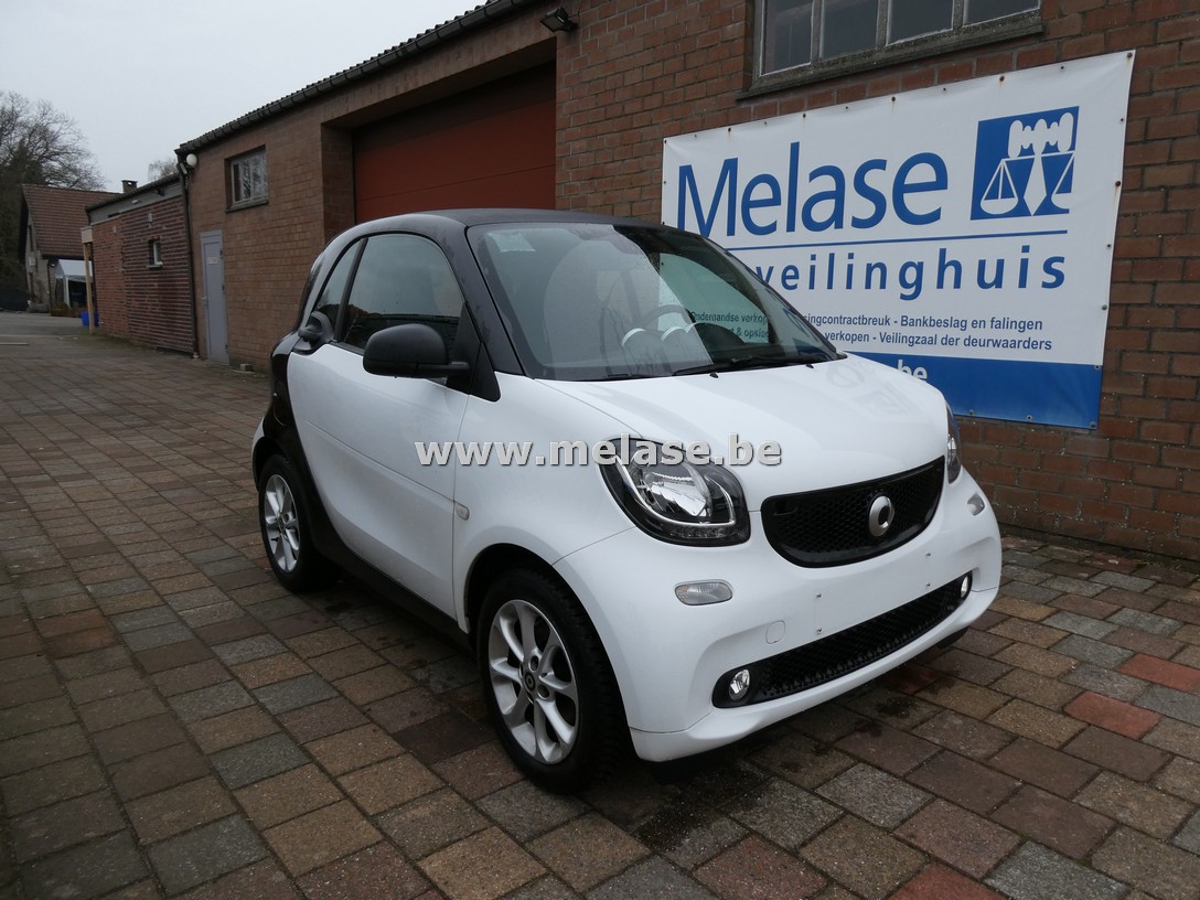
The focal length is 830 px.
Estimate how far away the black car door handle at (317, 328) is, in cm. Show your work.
Edges: (315, 311), (315, 348)
True span ≈ 14.0 cm
Apparent span = 348 - 311 = 37 px
Distance = focal length * true span / apparent span = 830 * 14.0 / 37 = 314.1 cm
